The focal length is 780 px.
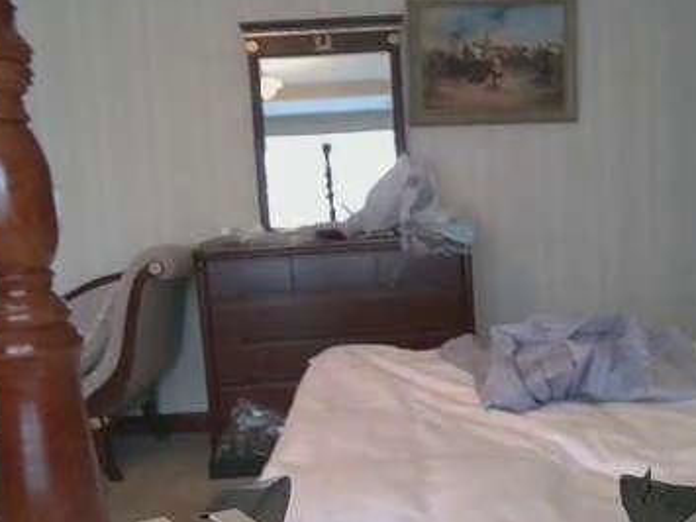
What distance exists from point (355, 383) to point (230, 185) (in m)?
2.415

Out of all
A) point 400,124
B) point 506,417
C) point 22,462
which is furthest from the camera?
point 400,124

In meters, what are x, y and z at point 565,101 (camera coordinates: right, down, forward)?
(1.037, -0.757, 3.658)

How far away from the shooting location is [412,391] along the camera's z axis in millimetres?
1349

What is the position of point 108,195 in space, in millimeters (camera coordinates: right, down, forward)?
(-1105, -299, 3733)

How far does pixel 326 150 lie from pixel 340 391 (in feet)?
7.804

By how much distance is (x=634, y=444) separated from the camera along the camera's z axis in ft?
3.043

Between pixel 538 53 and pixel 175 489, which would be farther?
pixel 538 53

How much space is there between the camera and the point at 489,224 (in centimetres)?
369.7

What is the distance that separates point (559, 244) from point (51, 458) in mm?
3254

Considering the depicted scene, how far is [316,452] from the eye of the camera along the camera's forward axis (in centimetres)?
99.4

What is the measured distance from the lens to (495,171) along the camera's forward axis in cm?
368.6

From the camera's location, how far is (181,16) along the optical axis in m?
3.698

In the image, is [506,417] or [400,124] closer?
[506,417]

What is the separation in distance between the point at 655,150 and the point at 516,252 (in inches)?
32.72

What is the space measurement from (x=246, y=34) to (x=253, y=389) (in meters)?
1.603

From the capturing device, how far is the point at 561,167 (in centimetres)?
367.6

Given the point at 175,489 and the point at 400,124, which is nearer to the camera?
the point at 175,489

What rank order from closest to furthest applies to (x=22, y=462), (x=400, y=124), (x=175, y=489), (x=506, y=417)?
(x=22, y=462) < (x=506, y=417) < (x=175, y=489) < (x=400, y=124)

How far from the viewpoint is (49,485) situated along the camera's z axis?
0.717m

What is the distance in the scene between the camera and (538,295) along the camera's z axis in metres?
3.707

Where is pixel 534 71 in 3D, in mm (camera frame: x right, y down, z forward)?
(884, -891, 3658)

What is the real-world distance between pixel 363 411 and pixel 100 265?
9.131ft
